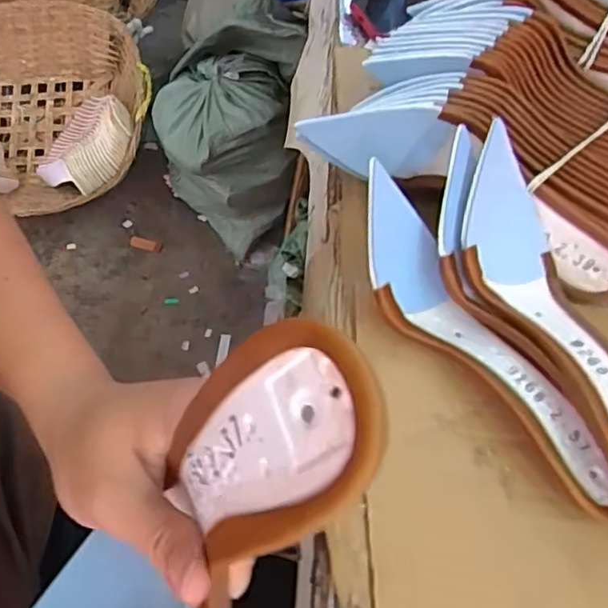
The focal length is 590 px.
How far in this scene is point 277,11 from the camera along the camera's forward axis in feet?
3.588

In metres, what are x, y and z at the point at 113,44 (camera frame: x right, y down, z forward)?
(-0.486, -0.665, 1.363)

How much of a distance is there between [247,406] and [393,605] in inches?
9.00

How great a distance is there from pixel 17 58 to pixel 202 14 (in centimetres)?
51.4

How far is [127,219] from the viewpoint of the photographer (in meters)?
1.360

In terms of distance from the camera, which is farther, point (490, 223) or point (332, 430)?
point (490, 223)

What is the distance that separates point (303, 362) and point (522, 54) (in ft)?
1.477

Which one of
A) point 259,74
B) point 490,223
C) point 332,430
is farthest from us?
point 259,74

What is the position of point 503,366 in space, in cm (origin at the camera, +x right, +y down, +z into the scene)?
(11.7, 3.2, 41.9)

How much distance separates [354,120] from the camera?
42.8 cm

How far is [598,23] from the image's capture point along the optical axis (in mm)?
565

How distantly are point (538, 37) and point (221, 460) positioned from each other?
0.494m

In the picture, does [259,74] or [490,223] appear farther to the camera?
[259,74]

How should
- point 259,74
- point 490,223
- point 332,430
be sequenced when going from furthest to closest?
point 259,74 → point 490,223 → point 332,430

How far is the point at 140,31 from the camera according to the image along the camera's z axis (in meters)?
1.483

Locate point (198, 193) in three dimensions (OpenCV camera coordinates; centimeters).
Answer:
(-23.7, -25.0, 126.7)

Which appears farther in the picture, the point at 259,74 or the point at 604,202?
the point at 259,74

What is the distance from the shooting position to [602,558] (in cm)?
38.2

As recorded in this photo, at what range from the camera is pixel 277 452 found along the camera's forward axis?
0.554ft

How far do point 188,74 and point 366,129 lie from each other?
0.888 meters

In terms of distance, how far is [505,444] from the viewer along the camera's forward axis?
1.350 feet

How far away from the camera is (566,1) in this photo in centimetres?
57.5

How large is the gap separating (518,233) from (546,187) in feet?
0.121
